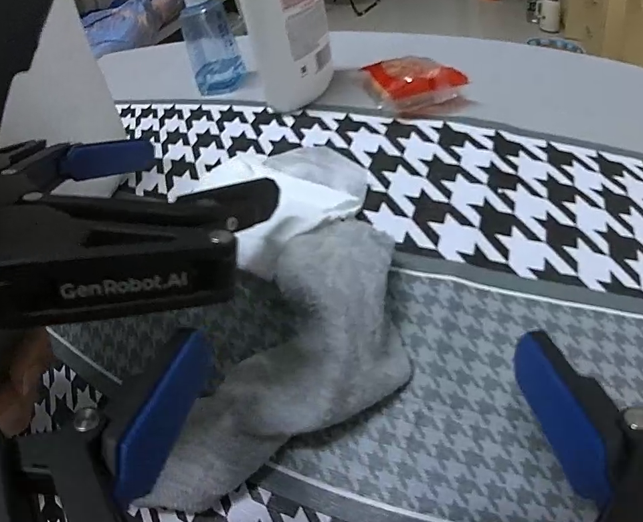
Between the tissue pack at <306, 193> and the grey sock at <333, 340>, the one more in the foreground is the grey sock.
The surface at <250, 459> sits 13.6cm from the camera.
Between the surface at <302, 491> and the surface at <136, 271>, the one closer to the camera is the surface at <136, 271>.
The camera is separated from the surface at <570, 206> by 19.4cm.
The estimated depth of the surface at <483, 236> from the camera is 19.4cm.
The camera sees the surface at <234, 452> at a depth of 13.5cm.
From the lens, the surface at <35, 231> is about 9.1cm away.
